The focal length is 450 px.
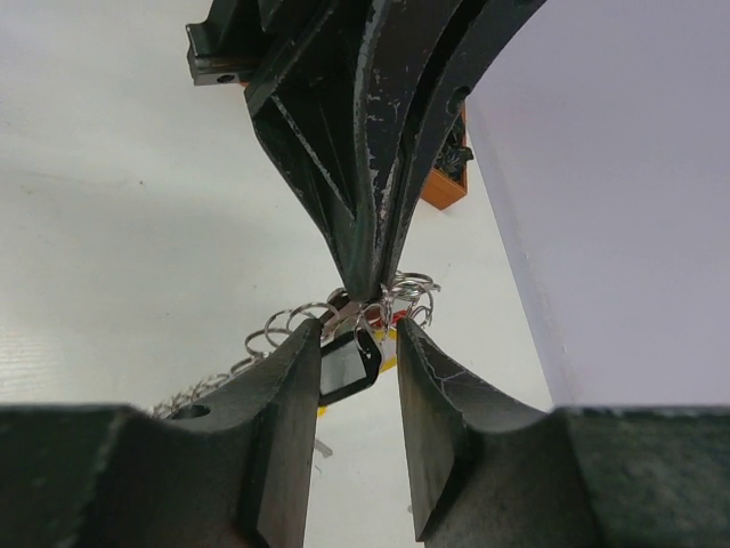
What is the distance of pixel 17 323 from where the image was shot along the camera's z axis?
28.5 centimetres

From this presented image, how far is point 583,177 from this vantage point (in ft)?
2.07

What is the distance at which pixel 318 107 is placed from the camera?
149 mm

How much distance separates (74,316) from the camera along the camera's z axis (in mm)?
306

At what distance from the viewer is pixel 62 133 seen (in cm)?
34.7

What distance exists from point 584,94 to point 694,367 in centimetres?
39.3

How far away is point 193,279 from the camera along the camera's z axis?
369 mm

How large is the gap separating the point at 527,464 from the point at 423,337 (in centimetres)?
8.2

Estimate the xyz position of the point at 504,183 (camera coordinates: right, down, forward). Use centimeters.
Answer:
(23.1, -15.2, 73.3)

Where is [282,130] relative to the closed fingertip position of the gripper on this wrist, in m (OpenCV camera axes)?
(-0.028, -0.070, 0.013)

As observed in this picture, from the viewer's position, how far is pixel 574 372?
62.6 cm

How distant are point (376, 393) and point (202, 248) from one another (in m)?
0.21

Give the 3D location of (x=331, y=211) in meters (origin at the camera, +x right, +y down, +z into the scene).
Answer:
(-0.013, -0.024, 0.167)

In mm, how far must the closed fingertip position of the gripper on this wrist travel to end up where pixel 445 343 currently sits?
397

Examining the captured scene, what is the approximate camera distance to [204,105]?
17.38 inches

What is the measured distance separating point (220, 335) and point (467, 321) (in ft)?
1.06

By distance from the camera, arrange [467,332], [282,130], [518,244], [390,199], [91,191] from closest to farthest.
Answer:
[390,199], [282,130], [91,191], [467,332], [518,244]

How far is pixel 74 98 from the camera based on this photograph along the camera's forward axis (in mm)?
364

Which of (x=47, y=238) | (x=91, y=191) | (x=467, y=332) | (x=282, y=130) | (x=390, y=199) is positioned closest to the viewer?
(x=390, y=199)

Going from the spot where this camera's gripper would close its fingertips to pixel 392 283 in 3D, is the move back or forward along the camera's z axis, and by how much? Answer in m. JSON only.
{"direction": "forward", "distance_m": 0.024}

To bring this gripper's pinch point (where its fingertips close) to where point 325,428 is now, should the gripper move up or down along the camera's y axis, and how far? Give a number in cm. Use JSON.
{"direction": "down", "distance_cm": 11.8}

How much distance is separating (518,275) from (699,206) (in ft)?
0.80

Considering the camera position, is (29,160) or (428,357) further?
(29,160)

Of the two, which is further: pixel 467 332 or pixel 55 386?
pixel 467 332

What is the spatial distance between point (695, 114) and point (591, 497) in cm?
66.2

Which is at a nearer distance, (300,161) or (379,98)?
(379,98)

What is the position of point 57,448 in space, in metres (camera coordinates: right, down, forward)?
(-0.022, 0.012, 0.032)
